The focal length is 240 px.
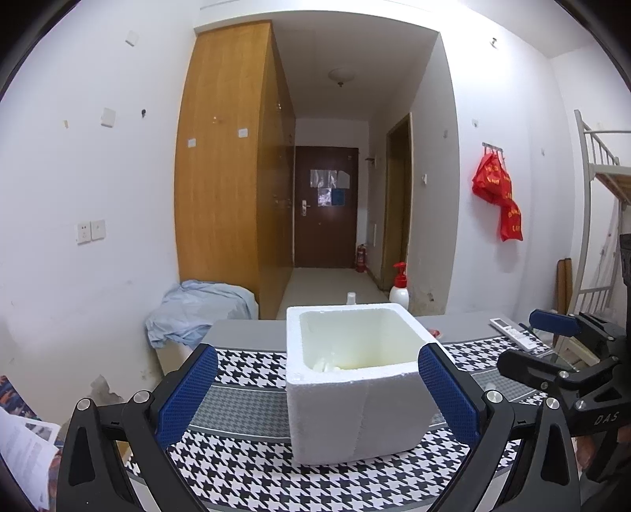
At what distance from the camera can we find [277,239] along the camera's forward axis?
7.514 feet

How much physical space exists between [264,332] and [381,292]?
2.624m

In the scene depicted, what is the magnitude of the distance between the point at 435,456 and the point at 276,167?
7.443 ft

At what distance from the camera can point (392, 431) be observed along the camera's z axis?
235mm

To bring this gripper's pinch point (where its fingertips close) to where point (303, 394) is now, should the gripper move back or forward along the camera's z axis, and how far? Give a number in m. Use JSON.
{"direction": "forward", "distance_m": 0.071}

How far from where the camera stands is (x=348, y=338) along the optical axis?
0.368 metres

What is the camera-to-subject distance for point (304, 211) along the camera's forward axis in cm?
386.0

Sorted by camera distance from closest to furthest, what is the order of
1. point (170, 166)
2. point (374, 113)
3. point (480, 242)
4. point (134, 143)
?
point (134, 143)
point (170, 166)
point (480, 242)
point (374, 113)

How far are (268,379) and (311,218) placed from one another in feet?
11.949

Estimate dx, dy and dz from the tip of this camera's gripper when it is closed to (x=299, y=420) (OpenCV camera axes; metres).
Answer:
(-0.018, 0.112, 0.080)

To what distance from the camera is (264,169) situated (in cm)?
155.8

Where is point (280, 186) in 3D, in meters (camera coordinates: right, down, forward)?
(-0.377, -0.899, 2.375)

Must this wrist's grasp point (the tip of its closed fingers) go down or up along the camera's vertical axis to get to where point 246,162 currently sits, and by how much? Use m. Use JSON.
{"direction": "up", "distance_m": 0.715}

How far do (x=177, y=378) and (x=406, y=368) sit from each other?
204mm

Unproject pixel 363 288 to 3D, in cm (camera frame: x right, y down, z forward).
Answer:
(60.5, 19.5, 314.2)

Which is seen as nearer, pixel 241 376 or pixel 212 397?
pixel 212 397

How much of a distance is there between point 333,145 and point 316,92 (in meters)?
1.171

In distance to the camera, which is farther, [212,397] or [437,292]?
[437,292]

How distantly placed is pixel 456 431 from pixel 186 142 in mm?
1767

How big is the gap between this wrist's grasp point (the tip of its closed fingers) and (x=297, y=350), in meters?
0.131

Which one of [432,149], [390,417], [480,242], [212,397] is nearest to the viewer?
[390,417]

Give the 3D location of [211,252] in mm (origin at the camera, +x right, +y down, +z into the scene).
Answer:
(-693, -142, 1474)

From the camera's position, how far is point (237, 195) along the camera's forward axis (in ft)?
4.524

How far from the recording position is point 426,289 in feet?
5.979

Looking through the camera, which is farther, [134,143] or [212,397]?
[134,143]

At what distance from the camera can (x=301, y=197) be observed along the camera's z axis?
12.470ft

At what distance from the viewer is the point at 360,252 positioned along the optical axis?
12.803 feet
